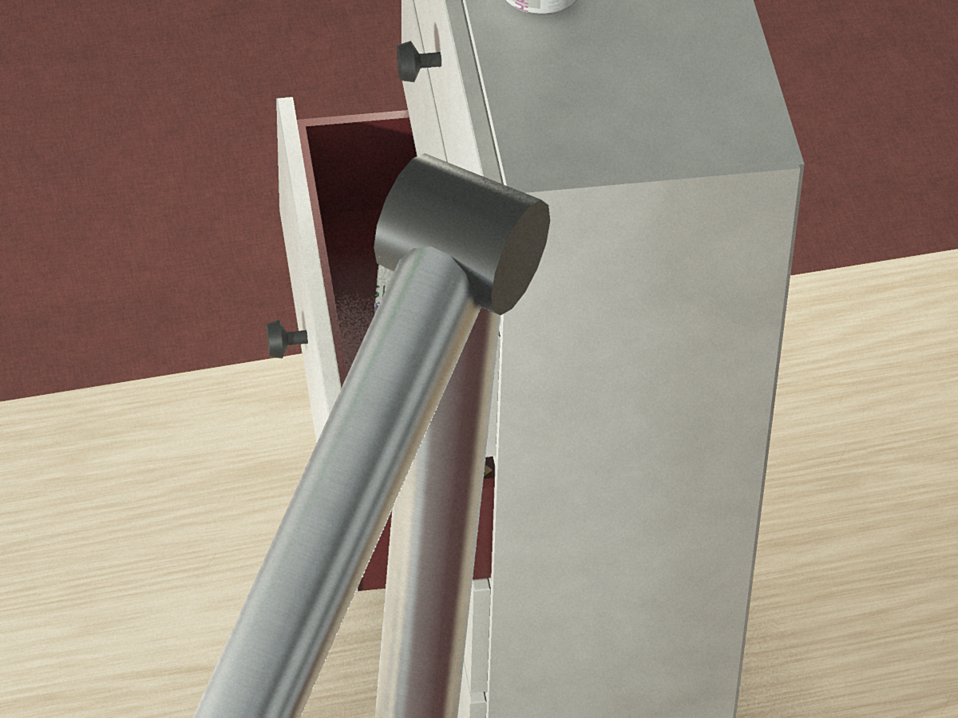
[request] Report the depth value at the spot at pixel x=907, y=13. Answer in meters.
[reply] 4.35 m.
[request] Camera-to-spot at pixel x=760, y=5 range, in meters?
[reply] 4.36 m.
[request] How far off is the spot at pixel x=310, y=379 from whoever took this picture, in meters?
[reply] 2.46 m.
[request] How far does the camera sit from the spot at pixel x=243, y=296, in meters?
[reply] 3.99 m.
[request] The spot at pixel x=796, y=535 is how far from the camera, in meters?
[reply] 2.76 m.
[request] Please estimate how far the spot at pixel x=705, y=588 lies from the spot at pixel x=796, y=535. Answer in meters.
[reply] 0.37 m.
